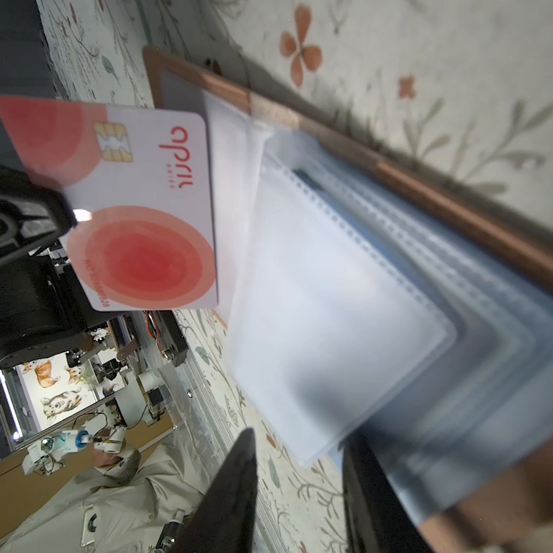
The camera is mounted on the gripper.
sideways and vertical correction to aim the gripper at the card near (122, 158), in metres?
left 0.058, then up 0.074
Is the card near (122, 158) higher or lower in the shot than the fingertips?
Higher
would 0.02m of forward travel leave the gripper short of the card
Yes
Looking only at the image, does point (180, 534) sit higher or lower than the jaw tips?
Lower
